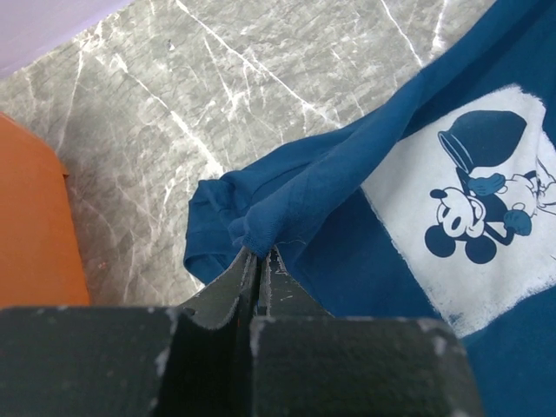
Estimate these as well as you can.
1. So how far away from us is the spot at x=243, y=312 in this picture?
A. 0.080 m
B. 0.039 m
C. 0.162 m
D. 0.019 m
A
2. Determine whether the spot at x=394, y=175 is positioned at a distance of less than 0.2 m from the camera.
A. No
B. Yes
A
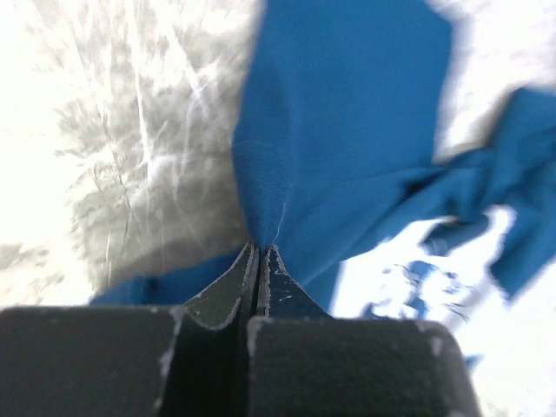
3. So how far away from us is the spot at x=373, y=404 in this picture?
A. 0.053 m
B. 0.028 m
B
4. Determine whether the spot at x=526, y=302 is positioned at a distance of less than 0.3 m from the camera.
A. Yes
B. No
B
